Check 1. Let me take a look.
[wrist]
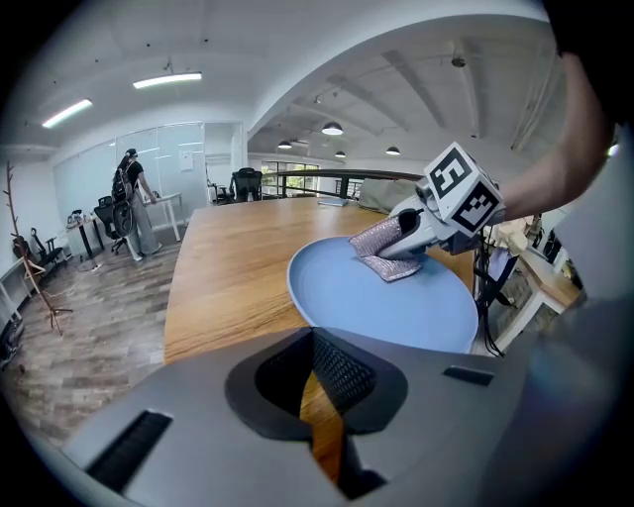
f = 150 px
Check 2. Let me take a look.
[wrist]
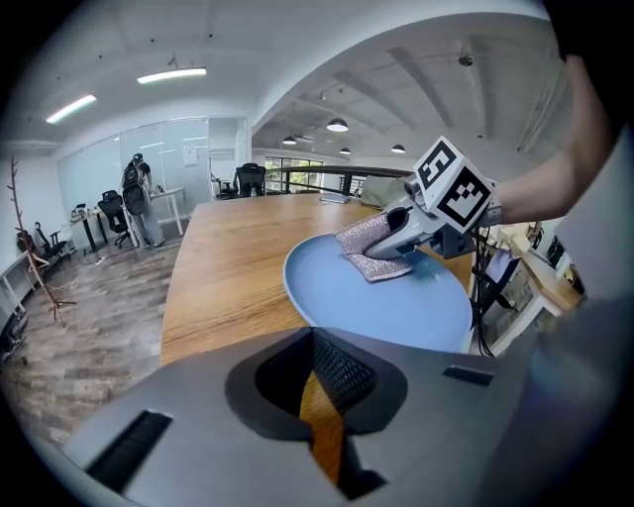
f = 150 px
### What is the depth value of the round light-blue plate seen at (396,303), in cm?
Estimated at 16.9 cm.

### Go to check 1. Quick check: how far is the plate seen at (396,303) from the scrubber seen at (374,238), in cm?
About 10.5 cm, straight-line.

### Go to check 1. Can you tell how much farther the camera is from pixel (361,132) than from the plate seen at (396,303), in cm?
431.4 cm, approximately.

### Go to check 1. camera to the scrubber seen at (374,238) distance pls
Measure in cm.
I'd estimate 22.7 cm.

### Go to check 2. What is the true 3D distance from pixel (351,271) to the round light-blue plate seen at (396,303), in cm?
Best guess: 7.9 cm.

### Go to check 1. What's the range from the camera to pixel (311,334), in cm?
Approximately 9.9 cm.

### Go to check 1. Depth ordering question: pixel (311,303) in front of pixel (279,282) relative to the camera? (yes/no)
Yes.

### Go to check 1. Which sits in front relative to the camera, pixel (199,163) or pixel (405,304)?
That's pixel (405,304).

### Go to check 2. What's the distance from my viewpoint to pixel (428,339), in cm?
It's about 12.9 cm away.

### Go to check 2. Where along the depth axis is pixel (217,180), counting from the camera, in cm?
Estimated at 400.7 cm.

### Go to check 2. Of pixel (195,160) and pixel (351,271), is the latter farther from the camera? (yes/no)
No.

